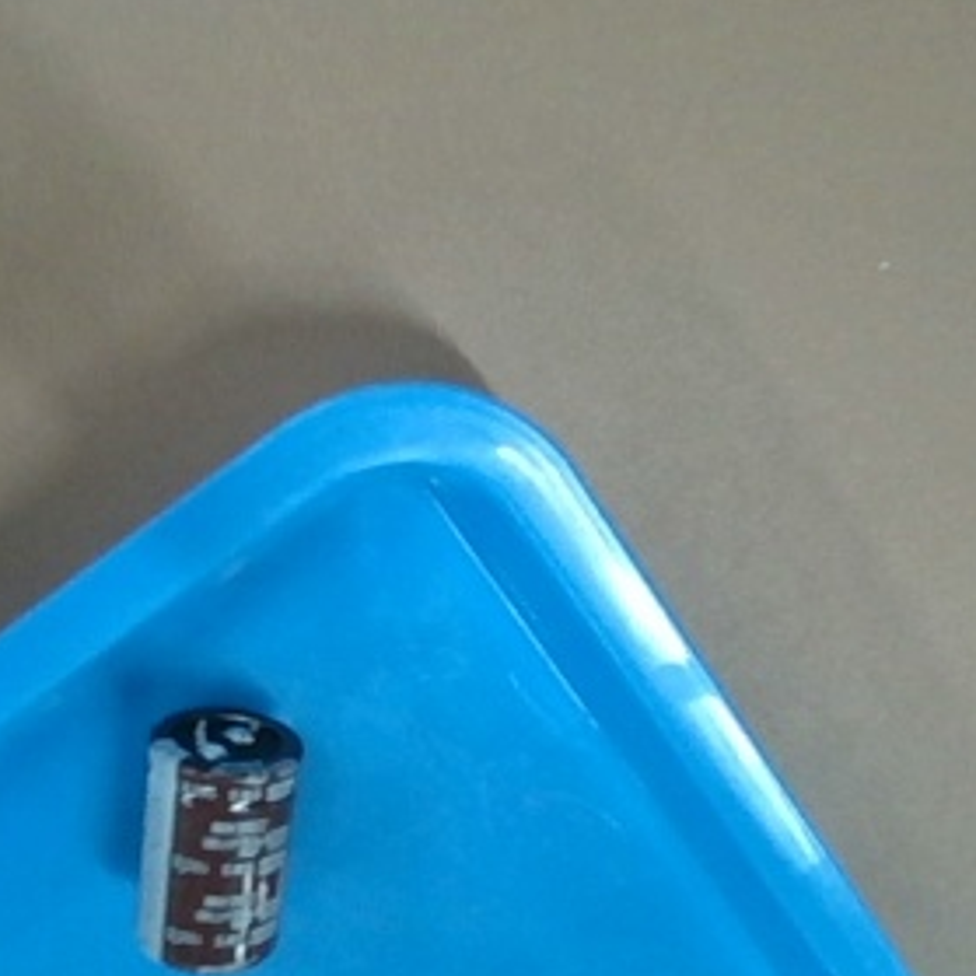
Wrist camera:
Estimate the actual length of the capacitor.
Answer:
roughly 5.1 cm
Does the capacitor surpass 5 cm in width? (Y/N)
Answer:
N
